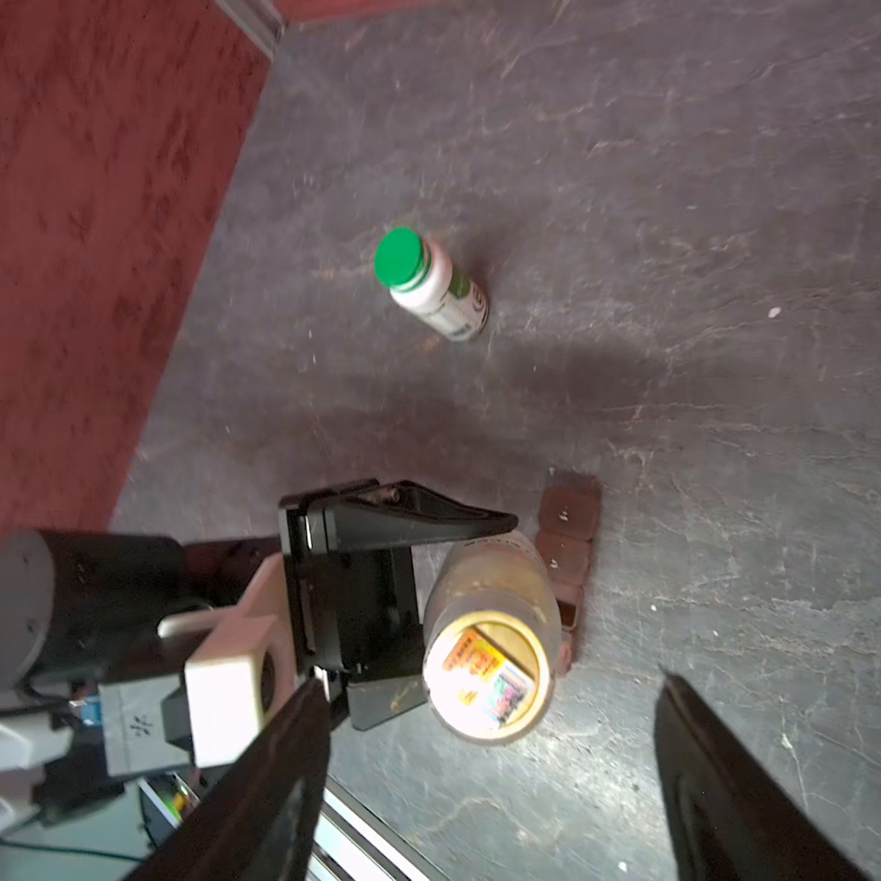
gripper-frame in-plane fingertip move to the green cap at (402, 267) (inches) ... 2.1 to the left; 1.0 up
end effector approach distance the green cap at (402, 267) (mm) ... 293
